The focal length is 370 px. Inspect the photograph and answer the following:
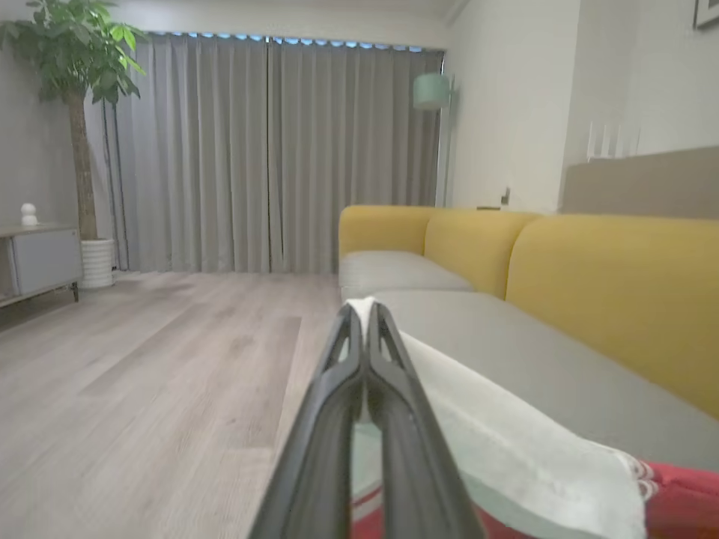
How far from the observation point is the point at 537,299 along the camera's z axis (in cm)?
124.4

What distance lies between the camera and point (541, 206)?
1768 mm

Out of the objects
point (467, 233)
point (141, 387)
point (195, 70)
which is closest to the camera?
point (141, 387)

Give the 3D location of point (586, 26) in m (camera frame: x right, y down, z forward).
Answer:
(0.952, -1.024, 1.530)

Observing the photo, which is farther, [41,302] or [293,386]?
[41,302]

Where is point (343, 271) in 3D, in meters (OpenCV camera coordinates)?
(-0.095, 0.014, 2.235)

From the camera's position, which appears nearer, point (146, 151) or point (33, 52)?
point (33, 52)

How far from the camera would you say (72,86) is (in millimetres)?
2405

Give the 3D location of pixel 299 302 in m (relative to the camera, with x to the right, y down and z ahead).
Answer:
(-0.401, 0.227, 2.460)

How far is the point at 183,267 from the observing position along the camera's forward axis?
3354 millimetres

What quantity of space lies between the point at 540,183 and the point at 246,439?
5.555 feet

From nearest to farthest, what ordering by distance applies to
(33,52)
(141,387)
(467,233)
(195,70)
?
(141,387), (467,233), (33,52), (195,70)

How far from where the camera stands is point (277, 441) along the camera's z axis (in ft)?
3.404

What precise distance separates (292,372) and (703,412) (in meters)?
1.249

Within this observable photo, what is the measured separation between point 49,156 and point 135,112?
2.906 ft

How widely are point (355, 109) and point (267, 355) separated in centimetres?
248.6

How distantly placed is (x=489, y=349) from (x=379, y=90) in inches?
119.42

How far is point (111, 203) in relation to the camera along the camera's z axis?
318.0 cm

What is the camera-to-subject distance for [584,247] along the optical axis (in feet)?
3.430

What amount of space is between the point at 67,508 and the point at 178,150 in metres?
3.018

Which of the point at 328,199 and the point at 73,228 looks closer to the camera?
the point at 73,228

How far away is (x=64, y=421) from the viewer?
109.6cm

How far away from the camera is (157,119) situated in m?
3.142
